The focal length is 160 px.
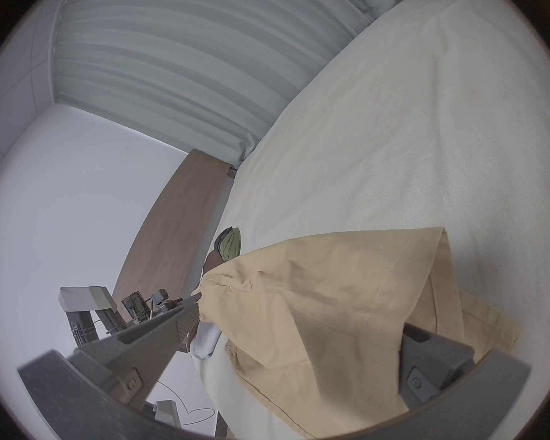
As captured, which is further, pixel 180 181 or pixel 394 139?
pixel 180 181

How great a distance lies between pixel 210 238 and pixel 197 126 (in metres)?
0.891

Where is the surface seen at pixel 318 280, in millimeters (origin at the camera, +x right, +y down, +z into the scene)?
(43, 60, 153)

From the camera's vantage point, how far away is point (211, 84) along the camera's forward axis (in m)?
0.852

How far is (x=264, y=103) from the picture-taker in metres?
0.960

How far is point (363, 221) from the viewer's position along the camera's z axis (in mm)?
176

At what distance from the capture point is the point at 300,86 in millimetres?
830

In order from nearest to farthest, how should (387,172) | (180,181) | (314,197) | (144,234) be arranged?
(387,172) < (314,197) < (144,234) < (180,181)

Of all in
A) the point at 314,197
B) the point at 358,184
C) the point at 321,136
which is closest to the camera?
the point at 358,184

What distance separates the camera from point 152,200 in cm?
101.2

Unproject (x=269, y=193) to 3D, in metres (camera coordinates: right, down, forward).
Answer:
(-0.017, -0.083, 0.495)

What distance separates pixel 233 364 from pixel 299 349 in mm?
225

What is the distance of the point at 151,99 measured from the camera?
0.873 meters

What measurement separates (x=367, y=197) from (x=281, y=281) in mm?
145

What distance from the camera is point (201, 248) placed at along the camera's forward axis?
1.032 metres

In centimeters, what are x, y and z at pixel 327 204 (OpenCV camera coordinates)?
(8.2, -2.5, 24.5)

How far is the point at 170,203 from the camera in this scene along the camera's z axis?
3.330 ft

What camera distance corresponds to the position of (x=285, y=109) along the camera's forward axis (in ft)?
3.007

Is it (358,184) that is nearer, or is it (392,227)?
(392,227)

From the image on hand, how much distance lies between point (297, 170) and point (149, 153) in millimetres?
1435

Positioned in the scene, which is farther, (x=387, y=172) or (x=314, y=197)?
(x=314, y=197)

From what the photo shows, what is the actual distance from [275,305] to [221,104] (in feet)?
4.245

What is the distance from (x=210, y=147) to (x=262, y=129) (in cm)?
47.3
